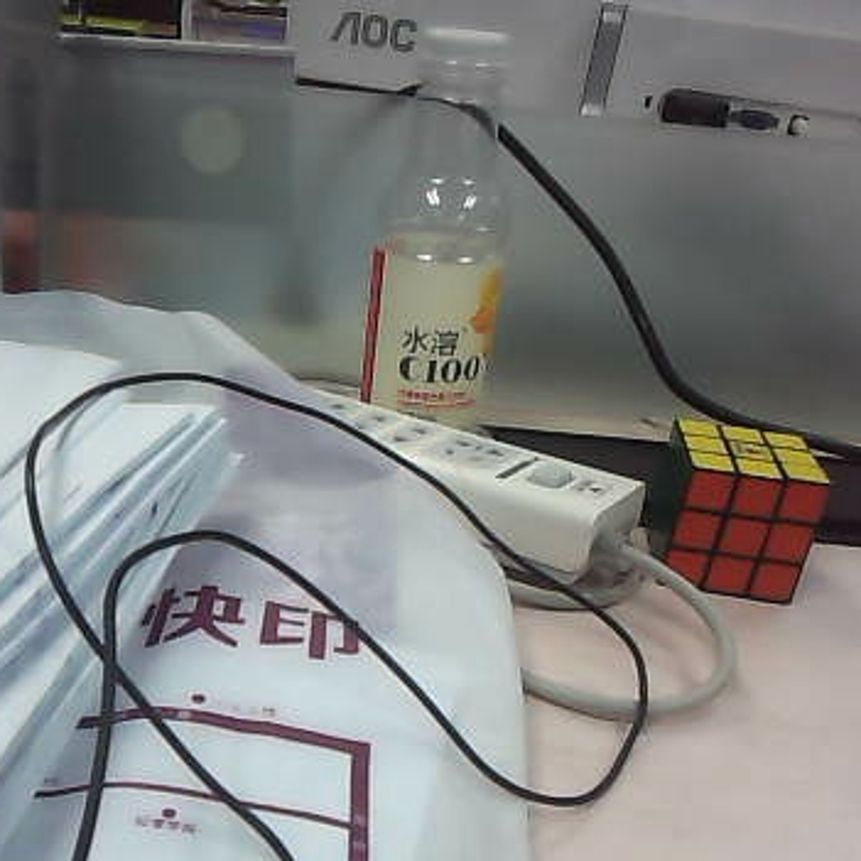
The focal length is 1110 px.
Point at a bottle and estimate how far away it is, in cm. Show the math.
Location: (435, 293)
Edges: (385, 221), (505, 232)
Size in the image = sqrt((505 - 385)^2 + (232 - 221)^2) = 121 px
True size ≈ 5.8 cm
Depth = focal length * true size / size in the image = 1110 * 5.8 / 121 = 53.2 cm
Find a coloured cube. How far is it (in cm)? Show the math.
Location: (739, 496)
Edges: (724, 591), (749, 427)
Size in the image = sqrt((749 - 724)^2 + (591 - 427)^2) = 166 px
True size ≈ 7.7 cm
Depth = focal length * true size / size in the image = 1110 * 7.7 / 166 = 51.5 cm
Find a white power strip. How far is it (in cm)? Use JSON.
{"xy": [550, 504], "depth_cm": 45.8}
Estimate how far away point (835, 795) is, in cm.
38.0
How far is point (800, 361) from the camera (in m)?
0.668
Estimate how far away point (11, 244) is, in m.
0.567
